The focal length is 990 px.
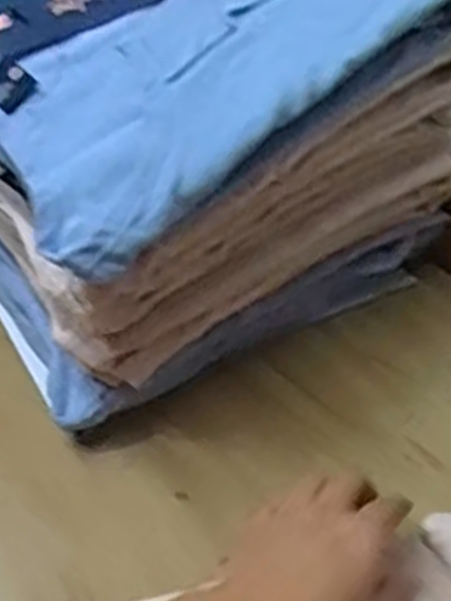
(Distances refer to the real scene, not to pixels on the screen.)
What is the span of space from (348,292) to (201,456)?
0.151 m

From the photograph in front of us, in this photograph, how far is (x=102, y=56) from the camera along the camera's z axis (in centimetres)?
50.2

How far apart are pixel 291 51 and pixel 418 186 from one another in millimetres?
148

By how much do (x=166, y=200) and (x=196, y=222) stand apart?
0.107 ft

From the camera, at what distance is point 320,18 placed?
500mm

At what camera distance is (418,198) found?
2.012ft

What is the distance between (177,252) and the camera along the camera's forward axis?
0.494 metres

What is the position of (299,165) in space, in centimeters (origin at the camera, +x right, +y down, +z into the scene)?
(3.7, -6.8, 51.8)

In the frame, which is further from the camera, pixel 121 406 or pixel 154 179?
pixel 121 406

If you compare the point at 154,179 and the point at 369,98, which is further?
the point at 369,98

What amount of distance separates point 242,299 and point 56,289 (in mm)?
116

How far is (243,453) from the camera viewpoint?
56.0cm

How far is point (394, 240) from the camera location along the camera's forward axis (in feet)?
2.061

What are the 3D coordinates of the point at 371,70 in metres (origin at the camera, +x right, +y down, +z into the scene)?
(0.071, -0.113, 0.511)

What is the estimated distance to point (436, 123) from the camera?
1.880 feet

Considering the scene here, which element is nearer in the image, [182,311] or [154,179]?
[154,179]

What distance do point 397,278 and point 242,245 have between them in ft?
0.580

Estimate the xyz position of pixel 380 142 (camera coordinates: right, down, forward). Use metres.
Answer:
(0.082, -0.084, 0.555)

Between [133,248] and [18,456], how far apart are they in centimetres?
16.4

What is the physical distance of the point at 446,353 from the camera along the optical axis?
2.046ft

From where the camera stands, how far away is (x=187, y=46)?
49.8 centimetres
